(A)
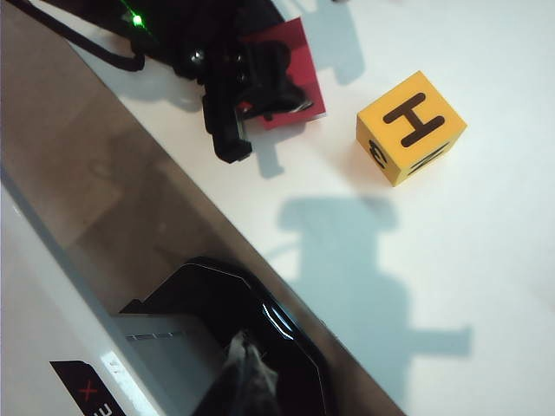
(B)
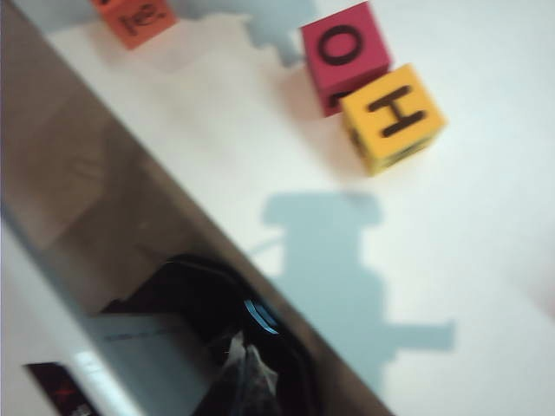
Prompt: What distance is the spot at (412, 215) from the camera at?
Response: 29.6 cm

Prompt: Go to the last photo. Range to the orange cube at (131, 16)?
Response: 32.3 cm

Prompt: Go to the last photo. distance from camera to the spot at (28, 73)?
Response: 124.7 cm

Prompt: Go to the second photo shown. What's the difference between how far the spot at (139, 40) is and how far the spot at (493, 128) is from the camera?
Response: 5.1 cm

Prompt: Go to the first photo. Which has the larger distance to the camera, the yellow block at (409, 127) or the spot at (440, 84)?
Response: the spot at (440, 84)

